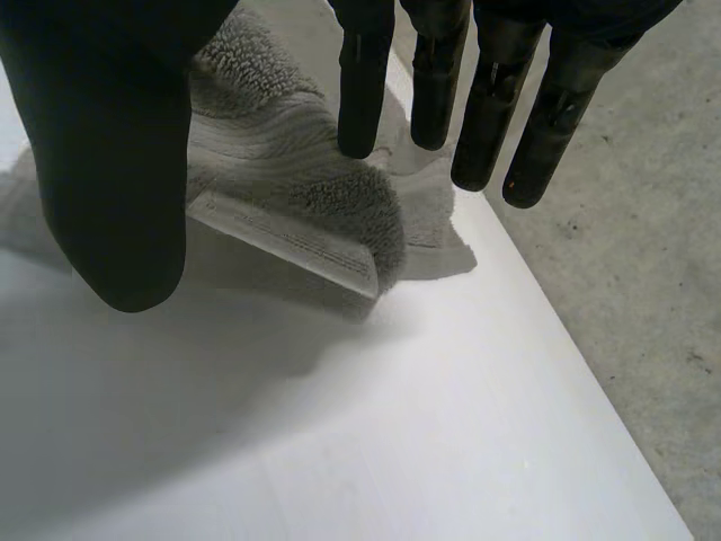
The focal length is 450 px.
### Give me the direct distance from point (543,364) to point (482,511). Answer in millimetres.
206 mm

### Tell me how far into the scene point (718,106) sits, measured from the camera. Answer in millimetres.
500 mm

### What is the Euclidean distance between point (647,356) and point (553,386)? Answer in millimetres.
137 mm

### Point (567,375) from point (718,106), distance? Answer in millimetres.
352 mm

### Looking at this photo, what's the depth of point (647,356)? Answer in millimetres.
534 mm

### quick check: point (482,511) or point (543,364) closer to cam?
Point (482,511)

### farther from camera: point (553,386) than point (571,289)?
No

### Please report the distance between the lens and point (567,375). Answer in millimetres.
524 mm

